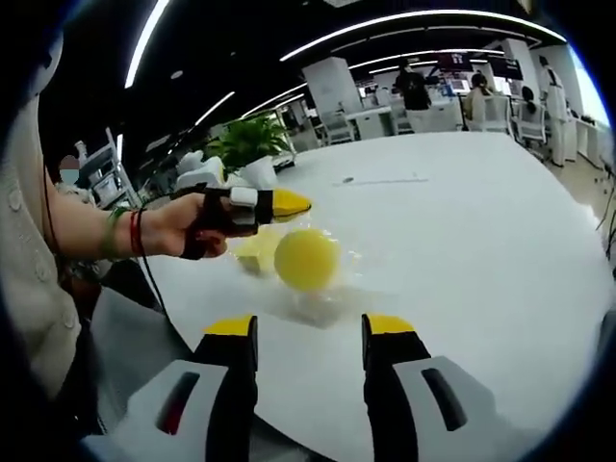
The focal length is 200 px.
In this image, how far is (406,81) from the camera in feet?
6.327

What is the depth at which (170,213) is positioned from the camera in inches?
7.89

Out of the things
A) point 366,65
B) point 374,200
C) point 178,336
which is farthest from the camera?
point 366,65

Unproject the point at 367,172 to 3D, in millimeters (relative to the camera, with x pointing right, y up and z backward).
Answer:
(188, 178, -626)

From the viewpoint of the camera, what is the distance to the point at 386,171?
0.582 m

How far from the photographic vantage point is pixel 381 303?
239mm

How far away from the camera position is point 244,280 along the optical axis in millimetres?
380

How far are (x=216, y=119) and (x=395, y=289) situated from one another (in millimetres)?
6444

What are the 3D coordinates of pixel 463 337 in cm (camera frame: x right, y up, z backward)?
(16.9, -12.1, -15.0)

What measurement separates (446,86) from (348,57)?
2.836m

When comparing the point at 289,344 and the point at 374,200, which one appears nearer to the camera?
the point at 289,344

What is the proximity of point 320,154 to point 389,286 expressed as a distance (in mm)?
978

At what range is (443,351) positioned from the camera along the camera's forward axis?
0.493 feet

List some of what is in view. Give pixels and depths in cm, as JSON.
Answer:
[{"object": "yellow silicone ball", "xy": [306, 259], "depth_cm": 23.1}, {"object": "white desk", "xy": [462, 241], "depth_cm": 26.0}]

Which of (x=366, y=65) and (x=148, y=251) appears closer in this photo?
(x=148, y=251)

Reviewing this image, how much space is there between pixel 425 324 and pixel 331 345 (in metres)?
0.115

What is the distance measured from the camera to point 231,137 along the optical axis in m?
0.767

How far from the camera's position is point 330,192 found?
1.958ft
